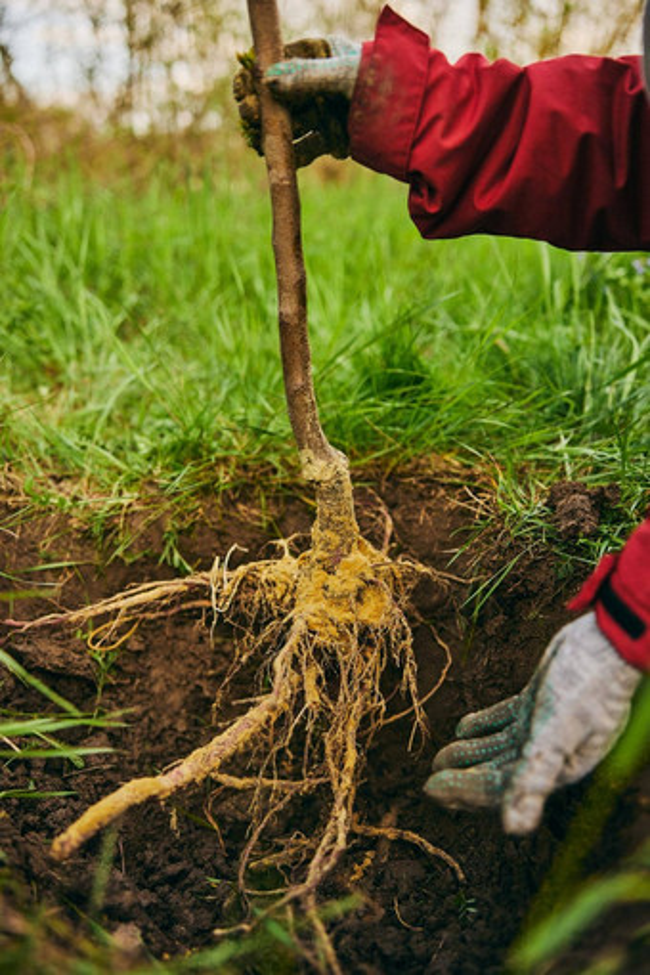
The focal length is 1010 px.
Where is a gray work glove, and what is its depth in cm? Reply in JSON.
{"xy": [540, 731], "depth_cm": 72.0}
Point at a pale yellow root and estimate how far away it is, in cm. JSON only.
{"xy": [186, 767], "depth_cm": 84.3}
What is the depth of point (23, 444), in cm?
114.9
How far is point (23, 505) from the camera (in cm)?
107.4
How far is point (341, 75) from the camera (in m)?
0.80
